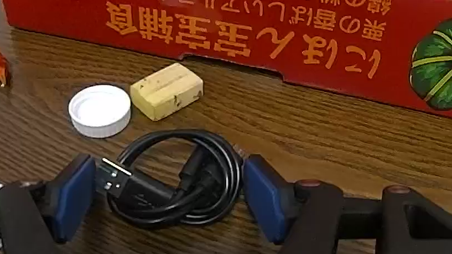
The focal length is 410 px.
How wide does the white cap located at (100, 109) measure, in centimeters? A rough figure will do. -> That'd be about 3 centimeters.
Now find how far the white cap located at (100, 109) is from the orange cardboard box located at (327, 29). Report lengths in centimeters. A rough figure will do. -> Just about 12 centimeters.
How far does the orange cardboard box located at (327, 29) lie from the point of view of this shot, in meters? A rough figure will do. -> 0.19 meters or so.
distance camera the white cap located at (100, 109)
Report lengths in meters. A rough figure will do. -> Roughly 0.20 meters from the viewpoint.
